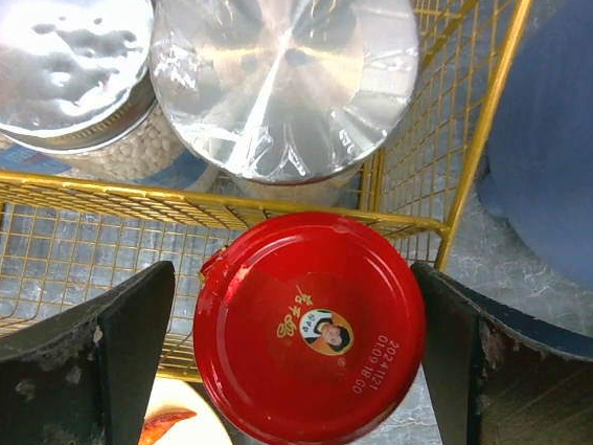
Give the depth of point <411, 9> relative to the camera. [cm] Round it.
Approximately 10cm.
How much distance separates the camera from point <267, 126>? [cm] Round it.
The depth is 10cm.
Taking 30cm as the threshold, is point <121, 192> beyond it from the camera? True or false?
False
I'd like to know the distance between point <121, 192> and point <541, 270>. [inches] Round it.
About 11in, straight-line.
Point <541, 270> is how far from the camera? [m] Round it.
That's 0.30m.
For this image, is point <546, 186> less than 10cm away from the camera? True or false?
False
